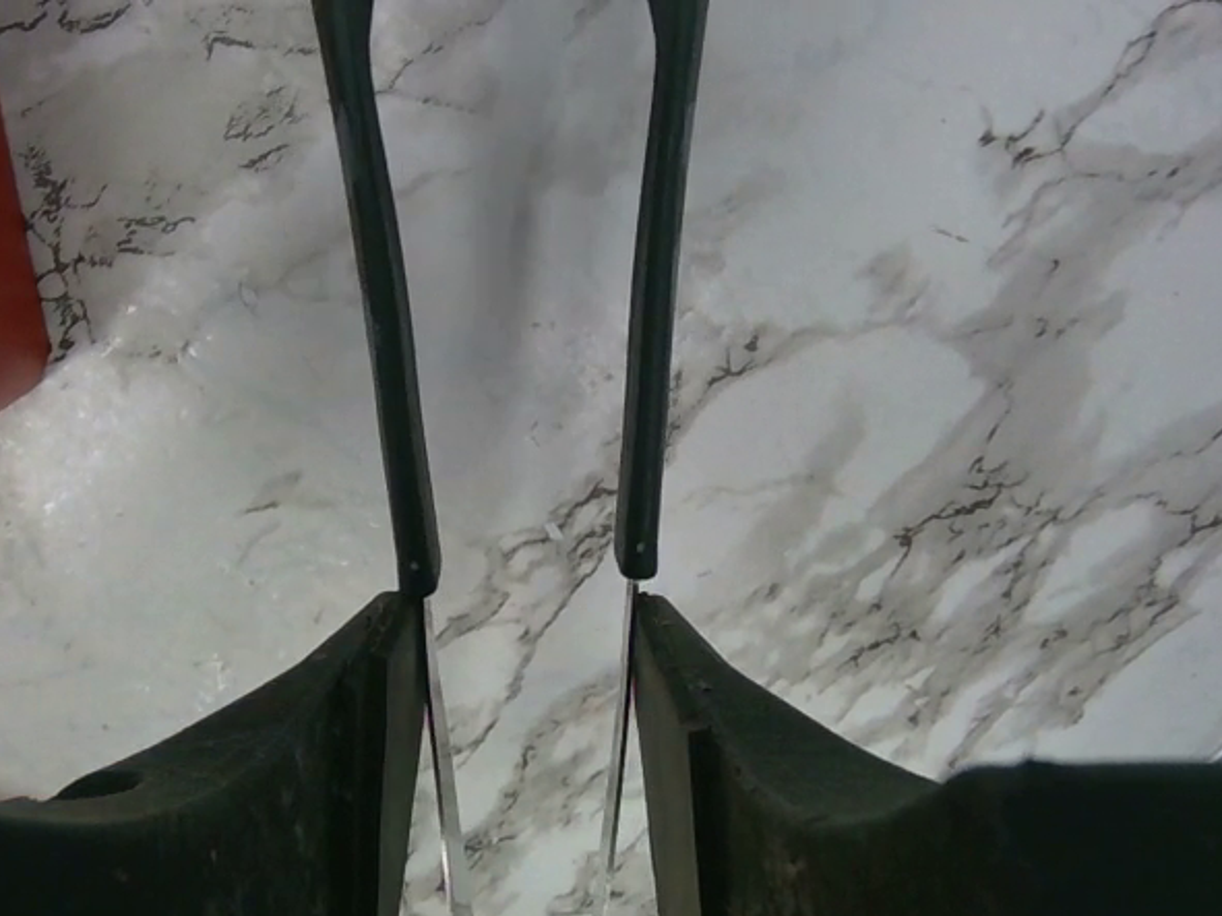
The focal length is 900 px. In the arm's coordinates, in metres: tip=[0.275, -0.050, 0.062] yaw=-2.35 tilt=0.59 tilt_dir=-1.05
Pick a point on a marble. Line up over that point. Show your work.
Marble: at (1049, 443)
Going straight down, the gripper lands at: (495, 516)
Error right in the picture: about 0.137 m
Error up in the picture: about 0.009 m
Picture right, in the arm's axes = (cos(yaw), sin(yaw)) = (cos(-2.35), sin(-2.35)) = (-0.703, -0.711)
Picture up, in the arm's axes = (-sin(yaw), cos(yaw)) = (0.711, -0.703)
Move = error right * picture right + error up * picture up = 0.137 * (-0.703, -0.711) + 0.009 * (0.711, -0.703) = (-0.090, -0.104) m
New position = tip + move = (0.275, -0.050) + (-0.090, -0.104) = (0.185, -0.154) m
Length of the move = sqrt((-0.090)^2 + (-0.104)^2) = 0.138 m
Already lined up (within 0.02 m)? 0.138 >= 0.02, so no
